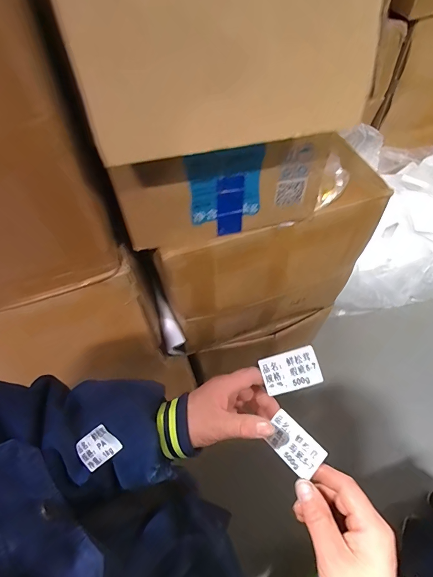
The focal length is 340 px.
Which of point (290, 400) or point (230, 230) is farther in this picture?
point (290, 400)

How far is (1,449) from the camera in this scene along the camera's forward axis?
0.760ft

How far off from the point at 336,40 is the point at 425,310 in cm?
168.5

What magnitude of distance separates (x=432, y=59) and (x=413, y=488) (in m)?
1.56

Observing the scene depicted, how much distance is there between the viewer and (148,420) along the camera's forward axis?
32.0cm

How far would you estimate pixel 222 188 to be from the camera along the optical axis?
0.55m

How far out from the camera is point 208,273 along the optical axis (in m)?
0.67

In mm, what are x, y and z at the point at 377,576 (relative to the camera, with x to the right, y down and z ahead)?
(123, 219, 253)

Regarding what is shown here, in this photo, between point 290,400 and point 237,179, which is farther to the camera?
point 290,400

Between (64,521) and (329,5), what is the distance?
0.53m

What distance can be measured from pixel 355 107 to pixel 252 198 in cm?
20.6

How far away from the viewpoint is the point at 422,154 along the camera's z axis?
1.52 m

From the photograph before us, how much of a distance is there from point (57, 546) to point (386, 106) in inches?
64.92

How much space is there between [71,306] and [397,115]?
1.51m

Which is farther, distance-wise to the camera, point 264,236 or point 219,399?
point 264,236

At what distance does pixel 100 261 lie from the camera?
0.64 meters

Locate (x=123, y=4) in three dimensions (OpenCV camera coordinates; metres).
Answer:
(-0.095, -0.290, 0.350)

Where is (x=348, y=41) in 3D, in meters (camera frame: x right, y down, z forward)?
(0.150, -0.280, 0.387)

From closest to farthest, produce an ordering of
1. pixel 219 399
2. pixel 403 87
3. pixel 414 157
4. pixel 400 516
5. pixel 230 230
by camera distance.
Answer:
pixel 219 399, pixel 230 230, pixel 400 516, pixel 403 87, pixel 414 157

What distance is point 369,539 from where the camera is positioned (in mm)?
267

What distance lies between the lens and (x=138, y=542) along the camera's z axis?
0.34 m

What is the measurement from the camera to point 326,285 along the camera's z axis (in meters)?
0.91

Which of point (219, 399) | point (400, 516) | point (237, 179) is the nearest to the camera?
point (219, 399)
